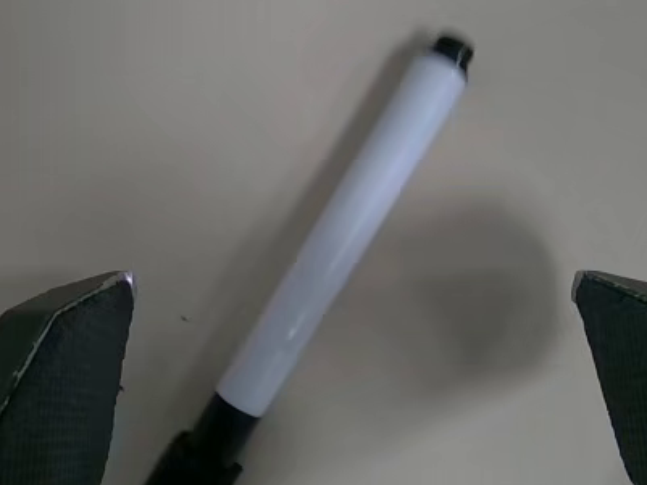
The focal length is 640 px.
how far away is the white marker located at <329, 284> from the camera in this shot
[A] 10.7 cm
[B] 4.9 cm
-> A
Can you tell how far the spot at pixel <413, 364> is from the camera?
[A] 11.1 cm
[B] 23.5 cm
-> A
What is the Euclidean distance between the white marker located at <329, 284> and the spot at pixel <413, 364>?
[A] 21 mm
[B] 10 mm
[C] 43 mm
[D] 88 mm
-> A
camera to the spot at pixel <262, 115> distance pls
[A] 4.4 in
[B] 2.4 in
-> A
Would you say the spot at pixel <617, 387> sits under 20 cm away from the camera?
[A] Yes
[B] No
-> A
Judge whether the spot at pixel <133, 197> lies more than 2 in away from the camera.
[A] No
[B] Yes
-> B
